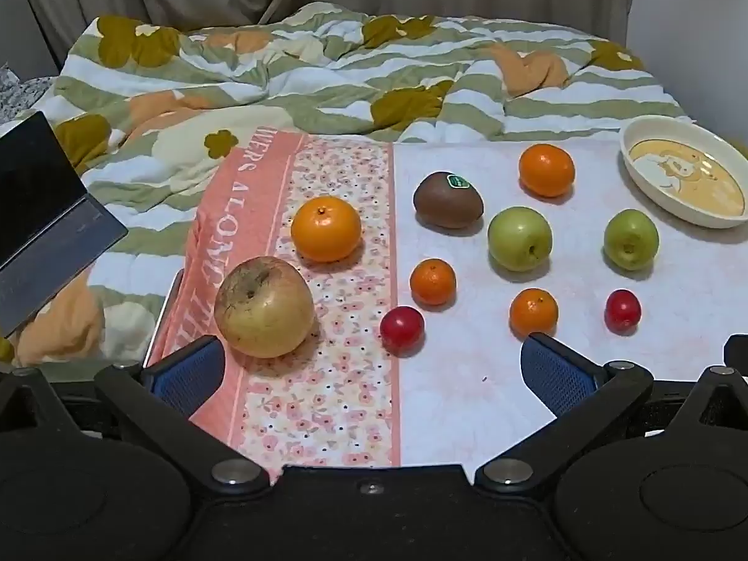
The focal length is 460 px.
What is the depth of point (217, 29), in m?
1.340
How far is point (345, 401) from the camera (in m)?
0.305
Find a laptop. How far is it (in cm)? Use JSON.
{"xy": [23, 219], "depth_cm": 71.2}
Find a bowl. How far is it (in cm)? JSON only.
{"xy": [690, 172], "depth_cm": 46.4}
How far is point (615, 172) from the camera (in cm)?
47.4
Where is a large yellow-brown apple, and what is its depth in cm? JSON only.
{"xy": [264, 306], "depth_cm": 29.5}
